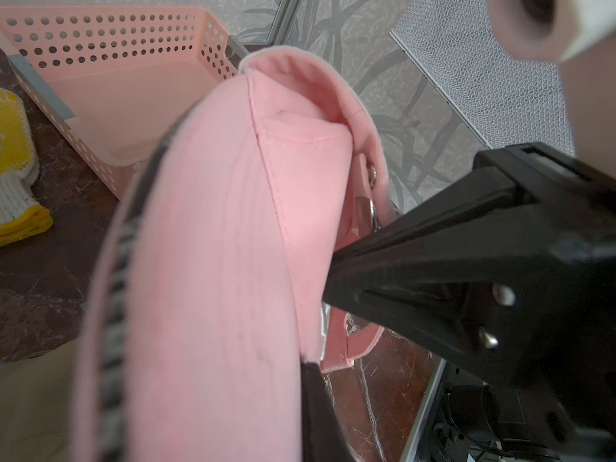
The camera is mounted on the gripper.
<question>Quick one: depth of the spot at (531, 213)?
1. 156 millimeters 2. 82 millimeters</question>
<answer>2</answer>
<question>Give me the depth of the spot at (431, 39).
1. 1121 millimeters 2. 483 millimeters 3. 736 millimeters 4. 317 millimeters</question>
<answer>2</answer>
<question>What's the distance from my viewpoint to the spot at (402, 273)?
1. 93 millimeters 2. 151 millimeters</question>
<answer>1</answer>
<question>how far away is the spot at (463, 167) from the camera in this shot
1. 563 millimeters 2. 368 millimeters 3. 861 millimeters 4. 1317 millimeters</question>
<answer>1</answer>
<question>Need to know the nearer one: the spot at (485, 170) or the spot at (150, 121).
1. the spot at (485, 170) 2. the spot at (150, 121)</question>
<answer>1</answer>
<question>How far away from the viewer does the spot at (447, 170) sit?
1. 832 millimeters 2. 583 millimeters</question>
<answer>2</answer>
